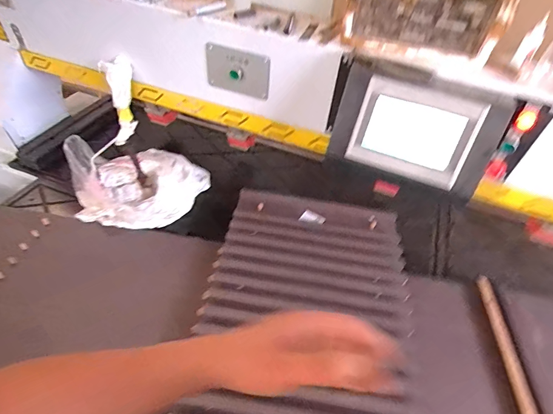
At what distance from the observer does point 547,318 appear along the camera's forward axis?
768mm

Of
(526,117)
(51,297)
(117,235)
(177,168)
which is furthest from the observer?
(177,168)

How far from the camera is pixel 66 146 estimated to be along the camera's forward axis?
3.008 feet

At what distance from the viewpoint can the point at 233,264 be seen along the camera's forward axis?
2.551 ft

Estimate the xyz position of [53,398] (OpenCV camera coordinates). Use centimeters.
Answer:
(-21.6, 18.6, 33.2)

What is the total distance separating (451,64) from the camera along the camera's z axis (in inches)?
24.52

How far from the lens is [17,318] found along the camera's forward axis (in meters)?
0.707

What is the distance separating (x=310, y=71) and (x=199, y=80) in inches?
20.73

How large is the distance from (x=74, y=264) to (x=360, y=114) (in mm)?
707

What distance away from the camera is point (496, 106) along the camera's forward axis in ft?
1.890

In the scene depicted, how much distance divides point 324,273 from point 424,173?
1.036ft

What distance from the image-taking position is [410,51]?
63.6cm

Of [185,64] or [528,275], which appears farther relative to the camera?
[185,64]

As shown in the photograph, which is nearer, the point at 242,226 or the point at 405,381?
the point at 405,381

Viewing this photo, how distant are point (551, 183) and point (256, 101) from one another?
24.79 inches

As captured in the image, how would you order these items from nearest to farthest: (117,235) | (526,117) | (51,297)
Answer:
(526,117) < (51,297) < (117,235)

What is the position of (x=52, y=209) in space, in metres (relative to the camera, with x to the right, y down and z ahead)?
(-0.600, 0.007, 0.919)

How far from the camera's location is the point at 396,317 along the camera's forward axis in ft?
2.411

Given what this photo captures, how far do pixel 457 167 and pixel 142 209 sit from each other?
0.719 metres

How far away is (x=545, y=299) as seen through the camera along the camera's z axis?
2.714ft

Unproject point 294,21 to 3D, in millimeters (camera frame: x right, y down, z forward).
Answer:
(37, -382, 704)

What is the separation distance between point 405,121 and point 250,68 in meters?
0.348

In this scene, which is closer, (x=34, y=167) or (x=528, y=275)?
(x=528, y=275)
